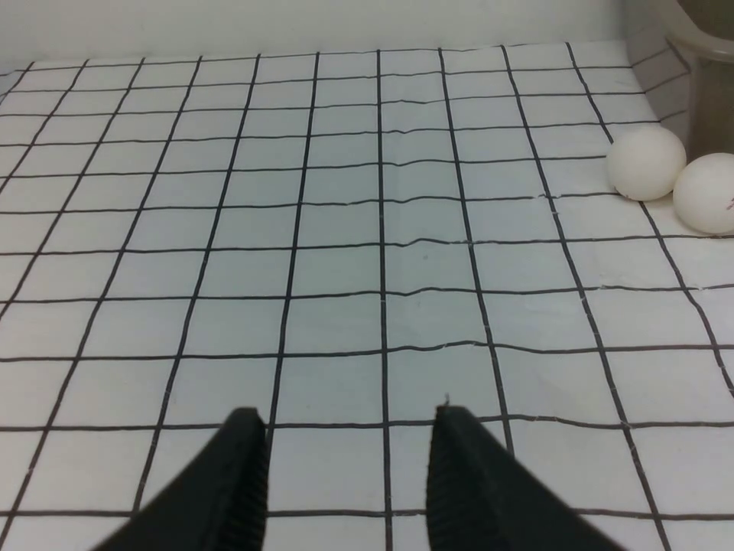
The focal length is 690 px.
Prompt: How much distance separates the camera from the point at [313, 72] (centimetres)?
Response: ~54.0cm.

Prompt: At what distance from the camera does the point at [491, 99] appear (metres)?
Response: ~0.498m.

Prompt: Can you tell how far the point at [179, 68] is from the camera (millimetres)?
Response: ~553mm.

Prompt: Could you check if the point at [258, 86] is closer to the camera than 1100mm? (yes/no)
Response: Yes.

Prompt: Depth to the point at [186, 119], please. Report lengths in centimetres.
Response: ~49.0cm.

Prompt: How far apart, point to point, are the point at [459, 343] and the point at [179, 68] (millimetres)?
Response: ~361mm.

